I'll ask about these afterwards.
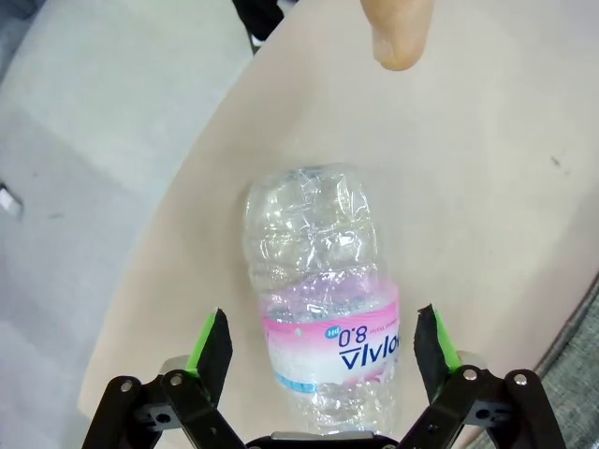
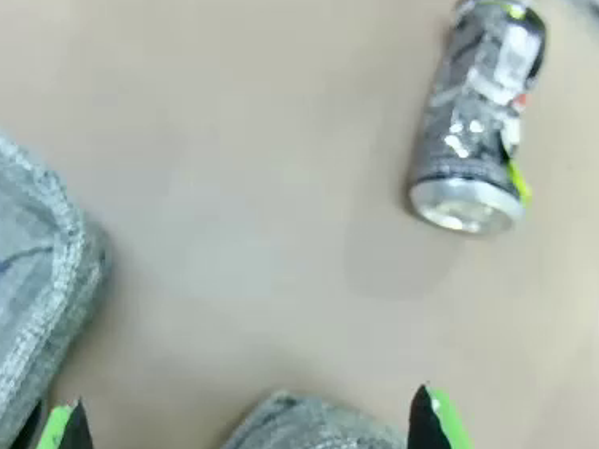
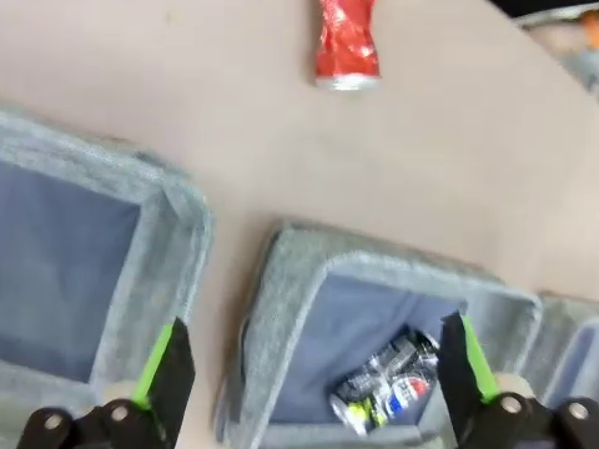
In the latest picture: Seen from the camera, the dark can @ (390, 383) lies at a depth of 408 mm.
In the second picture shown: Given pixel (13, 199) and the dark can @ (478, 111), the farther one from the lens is the dark can @ (478, 111).
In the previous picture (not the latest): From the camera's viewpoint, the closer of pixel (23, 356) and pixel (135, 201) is pixel (23, 356).
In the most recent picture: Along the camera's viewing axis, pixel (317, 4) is 345 mm out.
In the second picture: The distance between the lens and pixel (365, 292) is 264 mm.
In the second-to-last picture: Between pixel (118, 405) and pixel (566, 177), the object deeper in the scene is pixel (566, 177).
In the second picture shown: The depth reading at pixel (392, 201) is 276 mm.
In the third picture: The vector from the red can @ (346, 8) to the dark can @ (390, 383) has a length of 331 mm.
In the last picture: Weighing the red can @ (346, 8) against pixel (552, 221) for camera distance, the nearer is the red can @ (346, 8).
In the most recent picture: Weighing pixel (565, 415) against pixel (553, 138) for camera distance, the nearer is pixel (565, 415).
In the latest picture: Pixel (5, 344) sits 295 mm from the camera.
